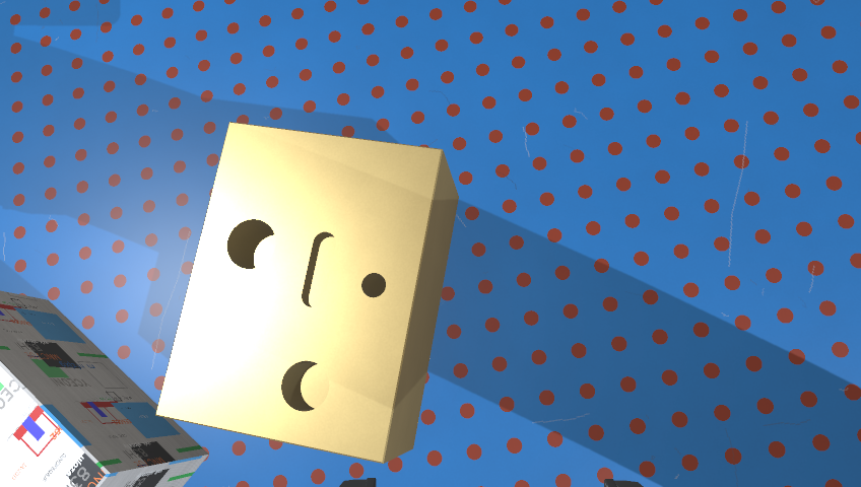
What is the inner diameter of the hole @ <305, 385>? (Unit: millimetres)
17
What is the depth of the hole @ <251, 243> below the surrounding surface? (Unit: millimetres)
26
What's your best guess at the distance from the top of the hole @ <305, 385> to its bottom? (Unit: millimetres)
21
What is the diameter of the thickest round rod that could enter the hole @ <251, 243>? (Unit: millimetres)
19
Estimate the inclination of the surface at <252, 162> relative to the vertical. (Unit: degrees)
90
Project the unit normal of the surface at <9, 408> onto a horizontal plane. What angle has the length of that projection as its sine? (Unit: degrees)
0
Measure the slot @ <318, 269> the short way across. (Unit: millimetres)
9
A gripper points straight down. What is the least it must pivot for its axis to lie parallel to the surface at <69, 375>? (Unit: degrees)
0
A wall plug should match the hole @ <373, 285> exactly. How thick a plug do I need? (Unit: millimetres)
9
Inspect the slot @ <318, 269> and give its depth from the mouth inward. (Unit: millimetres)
8
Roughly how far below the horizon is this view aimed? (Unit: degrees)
75
